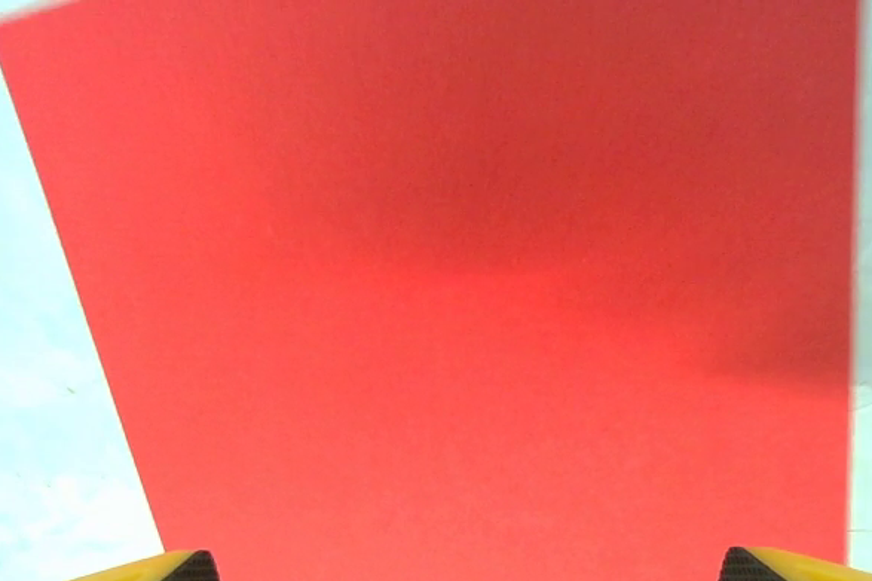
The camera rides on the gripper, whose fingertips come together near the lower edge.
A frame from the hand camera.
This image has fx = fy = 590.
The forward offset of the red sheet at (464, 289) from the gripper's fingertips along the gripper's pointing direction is 6.0 centimeters.
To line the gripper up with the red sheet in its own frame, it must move 2.8 centimeters up.
